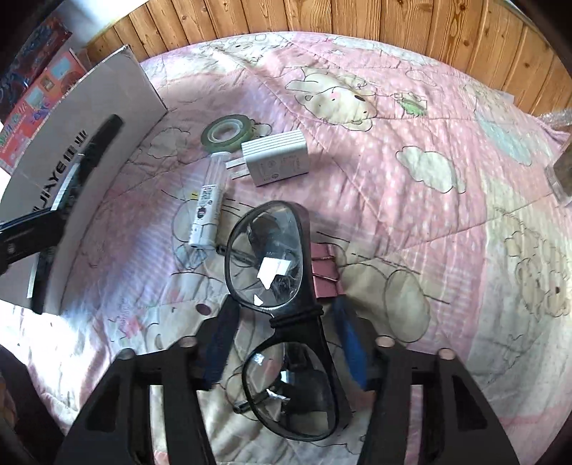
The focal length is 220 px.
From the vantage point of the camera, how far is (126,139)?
186mm

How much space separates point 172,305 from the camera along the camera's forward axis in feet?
0.44

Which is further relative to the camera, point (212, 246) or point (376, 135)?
point (376, 135)

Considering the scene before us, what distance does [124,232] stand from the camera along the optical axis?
6.39 inches

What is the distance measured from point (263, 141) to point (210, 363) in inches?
5.20

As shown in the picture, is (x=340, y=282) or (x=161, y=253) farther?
(x=161, y=253)

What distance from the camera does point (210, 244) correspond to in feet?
0.46

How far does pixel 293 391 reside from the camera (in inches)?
3.68

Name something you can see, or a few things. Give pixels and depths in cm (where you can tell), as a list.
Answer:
- white tube (207, 211): 14.5 cm
- pink binder clip (323, 271): 11.9 cm
- black glasses (282, 315)
- white charger plug (277, 161): 13.8 cm
- green tape roll (228, 132): 17.8 cm
- pink quilted bed (410, 118): 16.6 cm

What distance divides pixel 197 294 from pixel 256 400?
0.251 ft

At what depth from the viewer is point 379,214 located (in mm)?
136

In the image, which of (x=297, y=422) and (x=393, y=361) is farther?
(x=297, y=422)

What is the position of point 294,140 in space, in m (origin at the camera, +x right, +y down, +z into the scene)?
(0.006, -0.067, 0.134)

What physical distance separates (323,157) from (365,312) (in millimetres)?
114

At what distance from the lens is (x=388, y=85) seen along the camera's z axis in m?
0.19

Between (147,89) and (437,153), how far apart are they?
31.7cm

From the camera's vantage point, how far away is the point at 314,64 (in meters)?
0.22

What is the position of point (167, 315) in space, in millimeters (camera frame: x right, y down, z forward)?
(-82, 50, 131)
